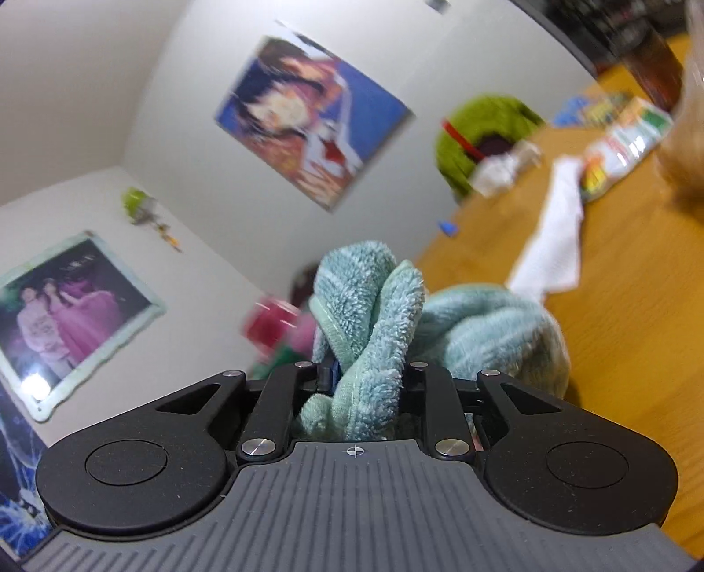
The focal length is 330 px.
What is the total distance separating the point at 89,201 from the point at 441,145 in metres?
2.29

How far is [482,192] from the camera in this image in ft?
1.92

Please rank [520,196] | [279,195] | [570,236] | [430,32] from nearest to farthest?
[570,236] → [520,196] → [430,32] → [279,195]

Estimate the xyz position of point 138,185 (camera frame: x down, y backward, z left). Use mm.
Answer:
(-794, -2133, 1790)

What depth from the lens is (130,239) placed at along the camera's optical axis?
5.796 feet

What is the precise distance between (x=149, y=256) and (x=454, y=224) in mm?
1910

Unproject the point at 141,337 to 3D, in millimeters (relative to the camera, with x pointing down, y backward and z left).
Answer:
(286, -1447, 1163)

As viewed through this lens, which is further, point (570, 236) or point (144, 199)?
point (144, 199)

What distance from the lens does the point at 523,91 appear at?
4.335 ft

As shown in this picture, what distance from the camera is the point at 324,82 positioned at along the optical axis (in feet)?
5.08

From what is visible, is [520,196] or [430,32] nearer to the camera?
[520,196]

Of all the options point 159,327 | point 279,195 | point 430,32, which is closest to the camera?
point 430,32

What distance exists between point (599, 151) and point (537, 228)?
0.439ft

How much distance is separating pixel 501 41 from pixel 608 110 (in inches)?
53.35

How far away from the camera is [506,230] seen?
1.481 ft

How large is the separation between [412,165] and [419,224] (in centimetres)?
33.5

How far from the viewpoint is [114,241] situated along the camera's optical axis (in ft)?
5.46

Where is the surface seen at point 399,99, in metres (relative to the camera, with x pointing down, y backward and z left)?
(-0.950, -1.508, -0.202)

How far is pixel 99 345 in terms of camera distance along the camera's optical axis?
1.25 m

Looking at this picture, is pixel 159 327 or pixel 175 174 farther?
pixel 175 174

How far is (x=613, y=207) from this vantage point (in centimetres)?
24.4

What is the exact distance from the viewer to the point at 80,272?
1.37m

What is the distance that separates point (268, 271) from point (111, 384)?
4.283ft
